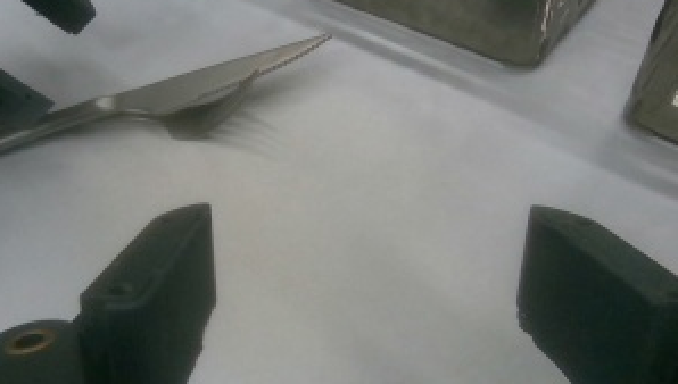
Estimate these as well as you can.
<question>In this picture, how far from the camera is the point at (71, 280)? (in mm) Roughly is fine. Answer in JSON.</question>
<answer>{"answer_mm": 211}</answer>
<question>Does the camera see the point at (654, 276) at a greater distance than the knife at (185, 96)? Answer in JSON.</question>
<answer>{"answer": false}</answer>
<question>When you look at this picture and think about how far things are from the camera, which would you say is nearer, the point at (237, 96) or the point at (392, 253)? Answer in JSON.</question>
<answer>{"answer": "point at (392, 253)"}</answer>
<question>Work out how far the point at (549, 332) is from the camera's viewpoint. (in mm) Roughly is fine. Answer in JSON.</question>
<answer>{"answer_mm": 89}</answer>
<question>Where along the depth axis is the point at (501, 162), counting from the camera? (in mm) Roughly is fine. Answer in JSON.</question>
<answer>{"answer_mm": 207}</answer>
<question>From the knife at (185, 96), how far is the point at (654, 276)? (in mm) Roughly is fine. Answer in JSON.</question>
<answer>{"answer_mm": 221}</answer>
<question>Roughly how far is the point at (549, 332) from the point at (422, 14) in the actual scene? (in mm) Roughly is fine. Answer in JSON.</question>
<answer>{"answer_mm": 196}</answer>
<question>How far does the point at (422, 14) lie from the point of view of this shot? (in mm) Roughly is fine. Answer in JSON.</question>
<answer>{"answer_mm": 249}</answer>
